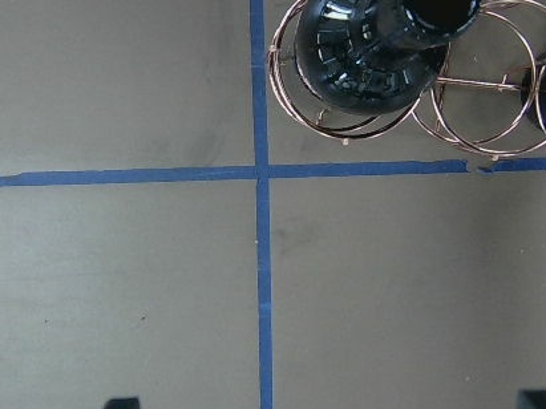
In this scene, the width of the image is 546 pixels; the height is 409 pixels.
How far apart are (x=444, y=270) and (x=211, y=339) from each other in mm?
186

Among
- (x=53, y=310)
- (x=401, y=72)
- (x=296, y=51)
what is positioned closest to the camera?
(x=401, y=72)

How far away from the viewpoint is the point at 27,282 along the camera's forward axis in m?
0.464

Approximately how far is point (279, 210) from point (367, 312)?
0.347 ft

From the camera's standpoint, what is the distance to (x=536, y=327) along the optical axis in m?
0.485

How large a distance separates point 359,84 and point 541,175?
0.247 meters

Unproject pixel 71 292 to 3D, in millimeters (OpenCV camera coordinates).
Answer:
(-151, 66, 467)

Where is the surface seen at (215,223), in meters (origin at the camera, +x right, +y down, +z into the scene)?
(-0.043, 0.014, 0.460)

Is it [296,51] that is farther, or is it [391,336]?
[391,336]

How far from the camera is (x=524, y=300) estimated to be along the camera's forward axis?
480 mm

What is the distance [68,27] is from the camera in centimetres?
42.9

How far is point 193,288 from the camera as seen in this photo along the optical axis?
469 millimetres

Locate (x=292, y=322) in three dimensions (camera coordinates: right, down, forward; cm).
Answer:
(1.5, 9.0, 47.7)

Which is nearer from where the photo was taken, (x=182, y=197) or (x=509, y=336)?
(x=182, y=197)

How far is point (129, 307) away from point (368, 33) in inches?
12.01

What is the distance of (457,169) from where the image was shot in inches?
18.01

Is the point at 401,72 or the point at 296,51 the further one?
the point at 296,51

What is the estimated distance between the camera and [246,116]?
445 millimetres

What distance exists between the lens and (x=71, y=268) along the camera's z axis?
0.463 meters

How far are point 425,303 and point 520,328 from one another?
7.9 centimetres

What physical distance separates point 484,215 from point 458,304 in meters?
0.072

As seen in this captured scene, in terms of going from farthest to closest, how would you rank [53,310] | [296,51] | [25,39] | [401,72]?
1. [53,310]
2. [25,39]
3. [296,51]
4. [401,72]

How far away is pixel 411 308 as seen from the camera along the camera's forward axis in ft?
1.568
